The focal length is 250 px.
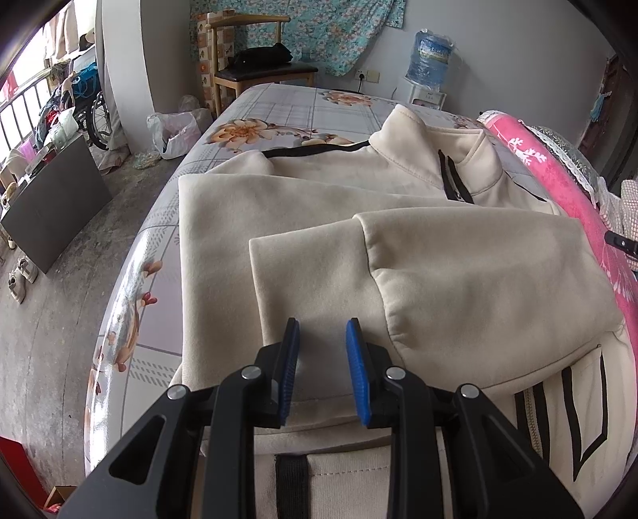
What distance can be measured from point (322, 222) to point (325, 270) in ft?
0.145

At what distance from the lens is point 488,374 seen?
111 mm

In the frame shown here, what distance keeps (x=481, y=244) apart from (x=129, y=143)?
66.93 inches

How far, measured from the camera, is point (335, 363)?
0.111m

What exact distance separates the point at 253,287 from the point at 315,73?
1153mm

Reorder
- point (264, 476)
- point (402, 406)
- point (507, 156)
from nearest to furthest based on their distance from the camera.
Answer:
point (402, 406)
point (264, 476)
point (507, 156)

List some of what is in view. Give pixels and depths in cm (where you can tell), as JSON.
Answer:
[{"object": "floor", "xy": [60, 303]}, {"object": "wooden chair", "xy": [255, 67], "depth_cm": 78.2}, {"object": "grey floral sheet", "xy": [278, 107], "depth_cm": 32.5}, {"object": "cream zip jacket", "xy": [319, 208], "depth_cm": 17.3}]

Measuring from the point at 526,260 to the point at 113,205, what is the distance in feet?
4.543

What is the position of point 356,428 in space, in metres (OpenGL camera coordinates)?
(0.017, -0.074, -0.095)

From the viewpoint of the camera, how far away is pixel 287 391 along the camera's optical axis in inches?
3.06

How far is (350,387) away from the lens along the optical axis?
0.103 metres

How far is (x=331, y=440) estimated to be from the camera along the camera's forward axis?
0.092 meters

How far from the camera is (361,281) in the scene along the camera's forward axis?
0.440 feet

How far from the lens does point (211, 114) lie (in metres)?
1.163

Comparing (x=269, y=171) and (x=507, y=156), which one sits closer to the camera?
(x=269, y=171)

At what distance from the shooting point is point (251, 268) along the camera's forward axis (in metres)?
0.137

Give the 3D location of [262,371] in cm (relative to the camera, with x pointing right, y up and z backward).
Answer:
(-1.9, -3.5, -7.8)

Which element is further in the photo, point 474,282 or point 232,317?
point 474,282
